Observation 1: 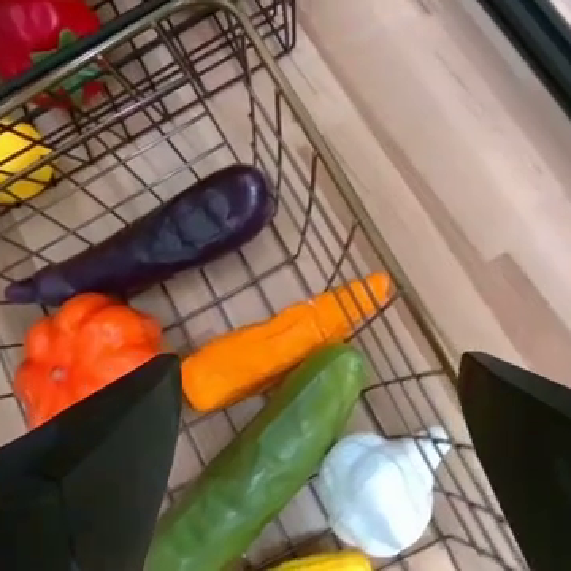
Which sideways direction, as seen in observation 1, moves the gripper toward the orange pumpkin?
Left
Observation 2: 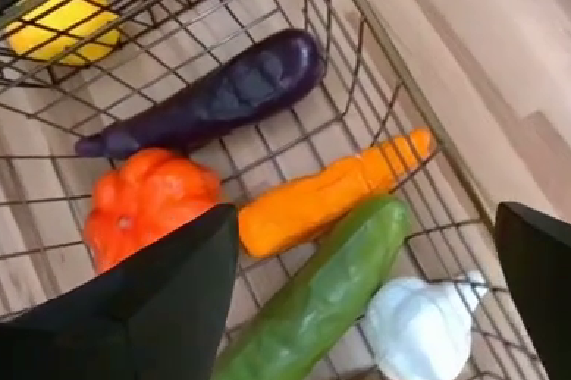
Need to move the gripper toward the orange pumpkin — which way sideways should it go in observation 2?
Left
